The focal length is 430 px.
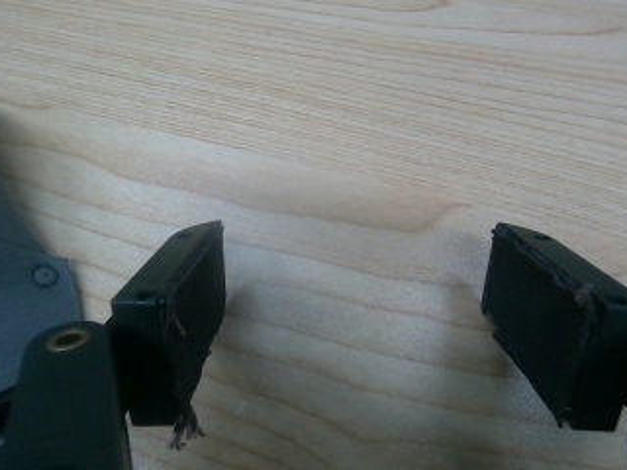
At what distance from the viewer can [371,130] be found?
0.450 ft

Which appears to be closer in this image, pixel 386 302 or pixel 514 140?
pixel 386 302

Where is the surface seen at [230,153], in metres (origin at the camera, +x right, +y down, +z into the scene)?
(-0.026, -0.025, 0.133)

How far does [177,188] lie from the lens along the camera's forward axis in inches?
4.97

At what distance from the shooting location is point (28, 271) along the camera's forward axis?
11.0 cm

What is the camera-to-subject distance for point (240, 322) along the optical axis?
4.21 inches

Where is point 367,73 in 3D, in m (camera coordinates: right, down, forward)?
(0.019, -0.057, 0.150)

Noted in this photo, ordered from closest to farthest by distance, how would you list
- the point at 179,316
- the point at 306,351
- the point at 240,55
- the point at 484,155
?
the point at 179,316 < the point at 306,351 < the point at 484,155 < the point at 240,55

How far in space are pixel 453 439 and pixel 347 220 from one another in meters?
0.060

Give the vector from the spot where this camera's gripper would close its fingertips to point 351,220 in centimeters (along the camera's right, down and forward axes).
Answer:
(0.2, -1.1, 0.9)

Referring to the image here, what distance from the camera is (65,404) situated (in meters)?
0.051

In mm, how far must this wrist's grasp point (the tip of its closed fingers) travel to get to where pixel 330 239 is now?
9

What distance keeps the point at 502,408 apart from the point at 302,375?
4.7 centimetres

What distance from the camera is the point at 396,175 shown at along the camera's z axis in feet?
0.422

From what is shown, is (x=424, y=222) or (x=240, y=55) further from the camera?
(x=240, y=55)

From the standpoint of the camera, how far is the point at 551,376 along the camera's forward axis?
72 millimetres

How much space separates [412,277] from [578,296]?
0.050 meters

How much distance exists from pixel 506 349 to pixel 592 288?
35 millimetres

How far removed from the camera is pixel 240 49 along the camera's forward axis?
15.6cm

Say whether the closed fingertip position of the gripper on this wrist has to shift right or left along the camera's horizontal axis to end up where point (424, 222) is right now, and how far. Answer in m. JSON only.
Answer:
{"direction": "right", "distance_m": 0.023}

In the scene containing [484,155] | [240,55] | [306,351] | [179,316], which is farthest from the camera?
[240,55]

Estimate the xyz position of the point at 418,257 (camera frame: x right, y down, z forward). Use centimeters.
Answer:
(2.8, 0.6, 11.6)

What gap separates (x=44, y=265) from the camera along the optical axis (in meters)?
0.111

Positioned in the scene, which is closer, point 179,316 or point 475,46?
point 179,316

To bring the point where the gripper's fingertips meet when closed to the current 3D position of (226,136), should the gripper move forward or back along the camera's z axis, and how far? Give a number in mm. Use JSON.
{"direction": "forward", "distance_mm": 24}

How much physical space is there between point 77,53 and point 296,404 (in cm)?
14.6

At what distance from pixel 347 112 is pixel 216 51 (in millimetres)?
56
